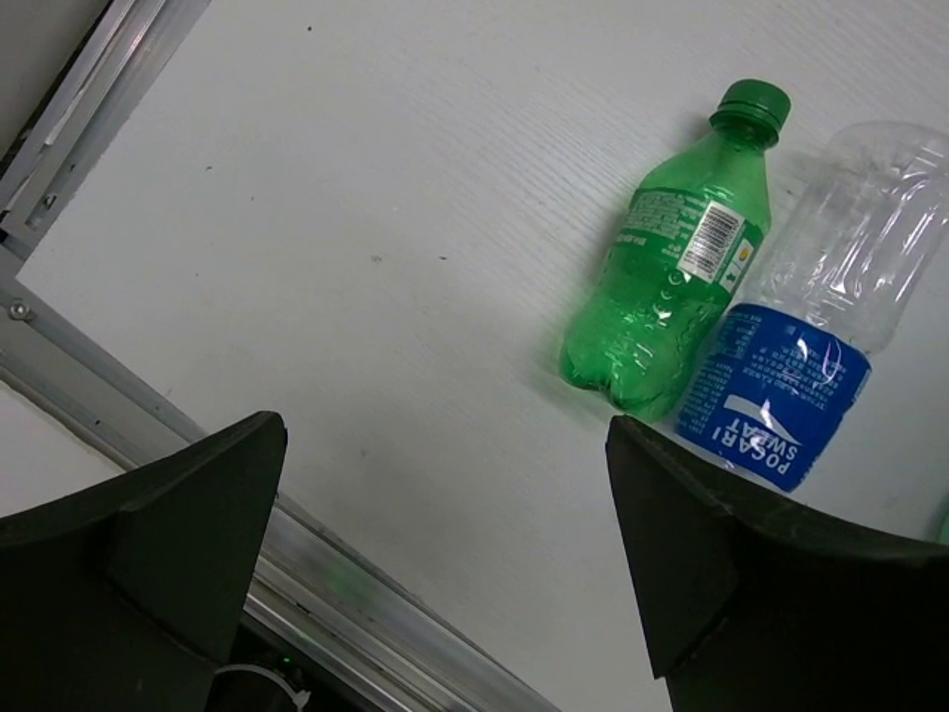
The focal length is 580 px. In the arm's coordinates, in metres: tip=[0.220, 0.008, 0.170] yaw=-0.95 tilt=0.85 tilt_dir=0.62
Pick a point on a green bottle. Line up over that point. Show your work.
Green bottle: pixel (697, 223)
Where the gripper would land: (455, 382)
Offset right in the image ≈ 0.102 m
Offset up in the image ≈ 0.071 m
Image right, in the arm's axes = (cos(yaw), sin(yaw)) = (cos(-0.95), sin(-0.95)) = (0.582, -0.813)
Image up, in the arm's axes = (-sin(yaw), cos(yaw)) = (0.813, 0.582)
Move = offset right · image right + offset up · image up = 0.102 · (0.582, -0.813) + 0.071 · (0.813, 0.582) = (0.117, -0.042) m
New position = tip + move = (0.220, 0.008) + (0.117, -0.042) = (0.337, -0.034) m
Length of the move = √(0.117² + (-0.042)²) = 0.124 m
Lined up before the move (within 0.02 m)? 0.124 ≥ 0.02, so no
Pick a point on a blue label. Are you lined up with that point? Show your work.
Blue label: pixel (779, 381)
Where the gripper would land: (455, 382)
Offset right in the image ≈ 0.140 m
Offset up in the image ≈ 0.005 m
Image right, in the arm's axes = (cos(yaw), sin(yaw)) = (cos(-0.95), sin(-0.95)) = (0.582, -0.813)
Image up, in the arm's axes = (-sin(yaw), cos(yaw)) = (0.813, 0.582)
Move = offset right · image right + offset up · image up = 0.140 · (0.582, -0.813) + 0.005 · (0.813, 0.582) = (0.086, -0.111) m
New position = tip + move = (0.220, 0.008) + (0.086, -0.111) = (0.306, -0.103) m
Length of the move = √(0.086² + (-0.111)²) = 0.140 m
Lined up (within 0.02 m)? 0.140 ≥ 0.02, so no
